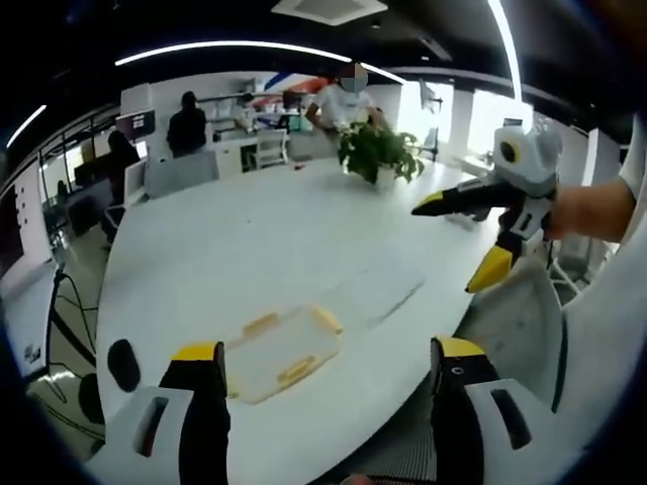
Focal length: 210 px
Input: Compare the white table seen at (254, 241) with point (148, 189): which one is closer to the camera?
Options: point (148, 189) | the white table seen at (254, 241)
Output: the white table seen at (254, 241)
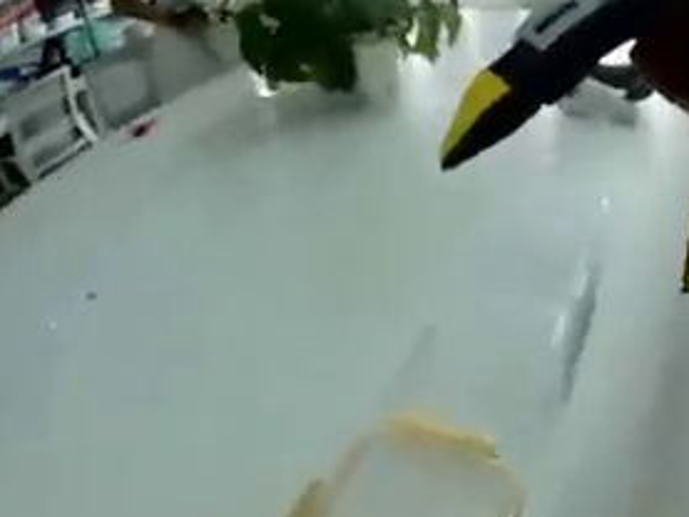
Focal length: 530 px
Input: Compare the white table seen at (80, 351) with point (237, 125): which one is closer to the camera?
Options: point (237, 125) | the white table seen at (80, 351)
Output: the white table seen at (80, 351)
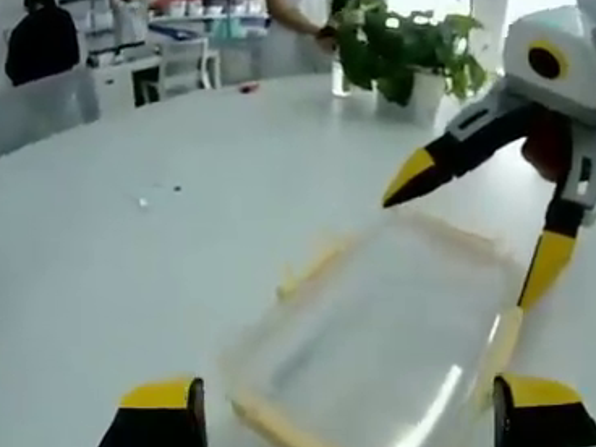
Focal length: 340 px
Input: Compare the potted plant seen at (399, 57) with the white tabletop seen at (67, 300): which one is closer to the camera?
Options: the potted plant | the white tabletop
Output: the white tabletop
